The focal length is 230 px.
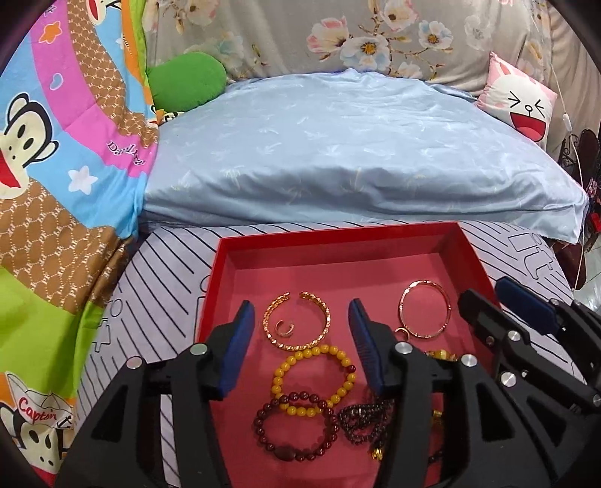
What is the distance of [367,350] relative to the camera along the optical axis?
83mm

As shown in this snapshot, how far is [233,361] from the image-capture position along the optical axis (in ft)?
0.263

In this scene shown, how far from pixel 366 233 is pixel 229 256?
13.3cm

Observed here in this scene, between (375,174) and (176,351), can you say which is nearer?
(176,351)

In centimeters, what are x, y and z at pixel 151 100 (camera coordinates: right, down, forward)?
(-48.9, -47.2, 53.3)

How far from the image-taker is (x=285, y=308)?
8.15 inches

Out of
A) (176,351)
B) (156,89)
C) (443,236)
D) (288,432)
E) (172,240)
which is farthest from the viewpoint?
(156,89)

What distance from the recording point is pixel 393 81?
0.721 m

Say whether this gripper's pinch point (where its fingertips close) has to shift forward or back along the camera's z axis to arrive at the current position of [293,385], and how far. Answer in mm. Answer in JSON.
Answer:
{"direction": "forward", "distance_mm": 29}

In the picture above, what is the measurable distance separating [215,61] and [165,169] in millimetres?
736

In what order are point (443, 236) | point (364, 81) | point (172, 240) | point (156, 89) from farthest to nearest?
1. point (364, 81)
2. point (156, 89)
3. point (172, 240)
4. point (443, 236)

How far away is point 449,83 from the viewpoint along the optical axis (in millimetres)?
705

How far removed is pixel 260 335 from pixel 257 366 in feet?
0.096

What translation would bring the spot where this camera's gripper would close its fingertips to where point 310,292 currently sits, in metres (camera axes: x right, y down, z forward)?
(0.010, 0.011, 0.084)

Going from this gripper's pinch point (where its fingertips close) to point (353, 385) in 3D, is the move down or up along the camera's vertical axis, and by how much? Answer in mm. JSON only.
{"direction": "down", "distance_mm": 76}

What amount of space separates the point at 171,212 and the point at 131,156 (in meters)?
0.184

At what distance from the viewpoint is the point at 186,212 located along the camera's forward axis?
338 millimetres

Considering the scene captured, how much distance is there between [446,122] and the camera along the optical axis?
17.36 inches

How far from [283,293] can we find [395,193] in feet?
0.720

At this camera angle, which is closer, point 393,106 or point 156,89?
point 393,106

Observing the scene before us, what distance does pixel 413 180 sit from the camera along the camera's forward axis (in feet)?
0.975

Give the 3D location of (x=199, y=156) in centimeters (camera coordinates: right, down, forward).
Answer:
(-17.8, -15.5, 36.2)

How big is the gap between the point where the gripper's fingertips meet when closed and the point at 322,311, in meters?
0.079

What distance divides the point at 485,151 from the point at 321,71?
2.557 feet

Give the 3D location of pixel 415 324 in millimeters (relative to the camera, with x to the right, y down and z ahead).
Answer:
(105, 73, 183)

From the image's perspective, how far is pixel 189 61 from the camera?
629 mm
